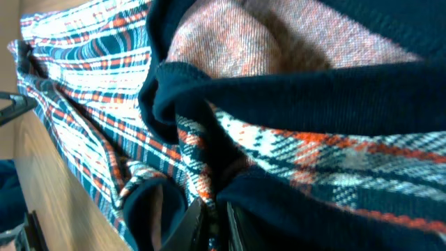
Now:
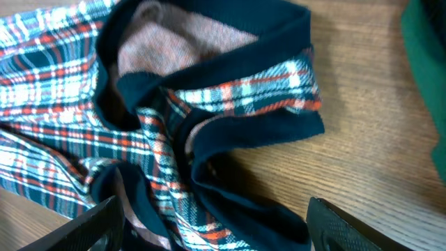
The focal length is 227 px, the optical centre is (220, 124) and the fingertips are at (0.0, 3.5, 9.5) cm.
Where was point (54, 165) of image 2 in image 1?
[103, 160]
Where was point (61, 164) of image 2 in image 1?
[108, 161]
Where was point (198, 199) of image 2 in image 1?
out of view
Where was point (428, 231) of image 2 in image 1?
out of view
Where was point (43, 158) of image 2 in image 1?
[97, 150]
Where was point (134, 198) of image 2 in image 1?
[168, 227]
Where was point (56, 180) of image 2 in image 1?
[103, 177]
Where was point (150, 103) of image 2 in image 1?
[198, 117]
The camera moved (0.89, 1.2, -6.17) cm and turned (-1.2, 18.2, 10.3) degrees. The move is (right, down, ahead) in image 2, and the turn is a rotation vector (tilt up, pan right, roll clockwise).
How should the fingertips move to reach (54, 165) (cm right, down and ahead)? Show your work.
Match in image 1: (103, 160)
Lens distortion: small
Corrected for the turn = (103, 160) rotated by (1.2, -18.2, -10.3) degrees = (2, 197)
Disparity in x = 2 - 54 = -52 px
Pixels from centre = 2 - 220 = -218 px
Depth = (focal length * move right - pixels from centre * move ahead) / disparity = (227 * 0.89 - (-218) * (-6.17)) / (-52) = (202.03 - 1345.06) / (-52) = -1143.03 / (-52) = 22.0 cm
Right of the camera: about -16.4 cm
Down from the camera: about 4.0 cm
Offset = (right, down, depth) - fingertips = (-16.4, 4.0, 22.0) - (0.0, 3.5, 9.5) = (-16.4, 0.5, 12.5) cm
If I closed now, would that point be between the fingertips? no
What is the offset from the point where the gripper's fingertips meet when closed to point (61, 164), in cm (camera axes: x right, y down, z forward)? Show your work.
Match in image 1: (108, 161)
Lens distortion: small
Corrected for the turn = (108, 161) rotated by (1.2, -18.2, -10.3) degrees = (10, 196)
Disparity in x = 10 - 61 = -51 px
Pixels from centre = 10 - 220 = -210 px
Depth = (focal length * move right - pixels from centre * move ahead) / disparity = (227 * 0.89 - (-210) * (-6.17)) / (-51) = (202.03 - 1295.7) / (-51) = -1093.67 / (-51) = 21.4 cm
Right of the camera: about -15.2 cm
Down from the camera: about 3.8 cm
Offset = (right, down, depth) - fingertips = (-15.2, 3.8, 21.4) - (0.0, 3.5, 9.5) = (-15.2, 0.3, 11.9) cm
If I closed now, would that point be between the fingertips? no
